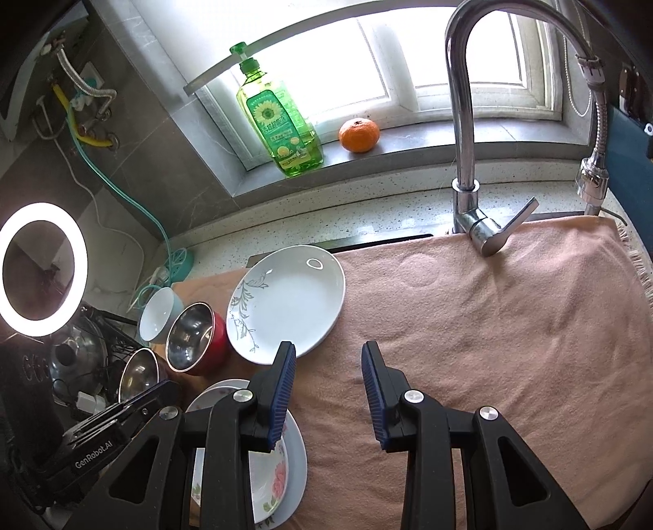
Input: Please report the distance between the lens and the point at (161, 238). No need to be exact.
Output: 26 in.
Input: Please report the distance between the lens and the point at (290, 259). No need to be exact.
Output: 15 in.
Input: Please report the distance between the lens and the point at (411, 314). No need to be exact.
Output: 11 in.
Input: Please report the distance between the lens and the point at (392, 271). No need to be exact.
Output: 13 in.
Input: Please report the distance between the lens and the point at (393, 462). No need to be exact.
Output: 8 in.
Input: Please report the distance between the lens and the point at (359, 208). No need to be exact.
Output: 18 in.
